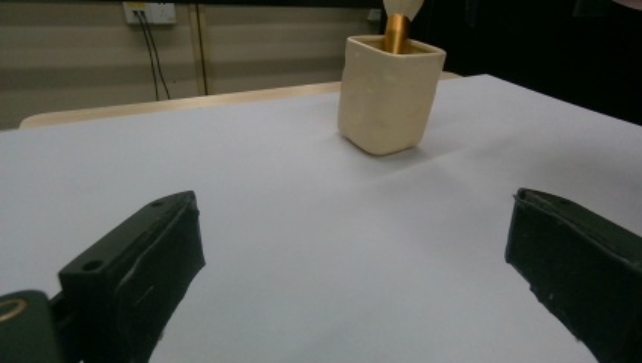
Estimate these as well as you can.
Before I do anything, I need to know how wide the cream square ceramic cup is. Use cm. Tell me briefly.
It's about 9.5 cm across.
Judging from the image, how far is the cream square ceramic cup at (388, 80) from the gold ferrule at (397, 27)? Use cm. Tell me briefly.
About 7.9 cm, straight-line.
